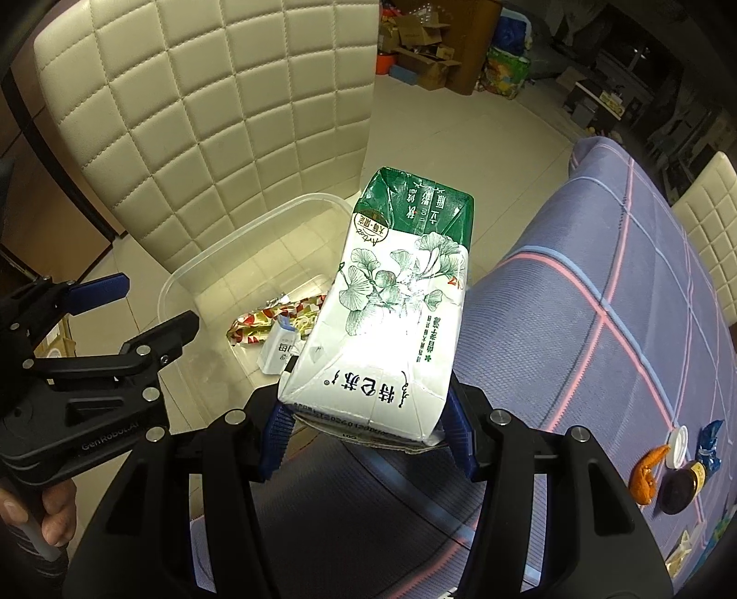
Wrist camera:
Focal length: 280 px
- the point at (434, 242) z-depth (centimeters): 11
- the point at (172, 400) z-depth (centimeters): 74
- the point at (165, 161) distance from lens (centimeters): 23
